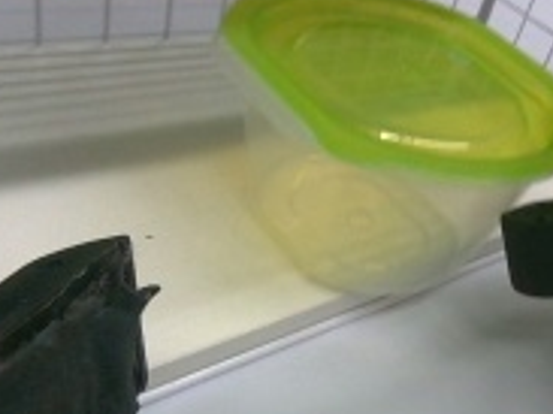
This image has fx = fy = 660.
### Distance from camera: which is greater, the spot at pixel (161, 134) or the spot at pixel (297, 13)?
The spot at pixel (161, 134)

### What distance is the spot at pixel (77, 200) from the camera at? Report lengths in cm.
20.7 cm

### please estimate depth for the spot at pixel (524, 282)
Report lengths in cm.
17.0 cm

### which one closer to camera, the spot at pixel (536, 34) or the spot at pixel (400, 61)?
The spot at pixel (400, 61)

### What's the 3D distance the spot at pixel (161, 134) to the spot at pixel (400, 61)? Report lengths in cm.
8.8 cm

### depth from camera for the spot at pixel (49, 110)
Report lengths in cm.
23.8 cm

